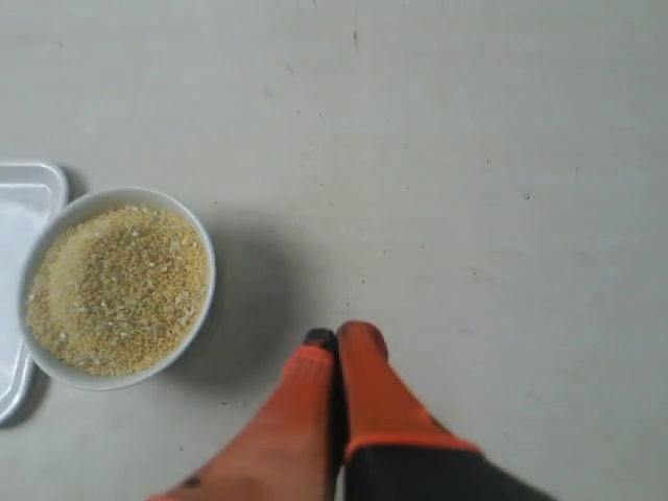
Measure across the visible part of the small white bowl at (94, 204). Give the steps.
Actual size ≈ 12.4 cm
Edges: (116, 189), (116, 388)
Size in the image = 388 − 189 = 199 px
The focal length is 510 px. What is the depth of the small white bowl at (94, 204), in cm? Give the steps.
Depth = focal length × actual size ÷ size in the image = 510 × 12.4 ÷ 199 = 31.8 cm
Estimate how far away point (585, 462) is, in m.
0.306
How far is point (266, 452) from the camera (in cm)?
7.1
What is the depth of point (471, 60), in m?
0.388
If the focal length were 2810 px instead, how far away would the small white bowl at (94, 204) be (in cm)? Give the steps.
Depth = focal length × actual size ÷ size in the image = 2810 × 12.4 ÷ 199 = 175.1 cm
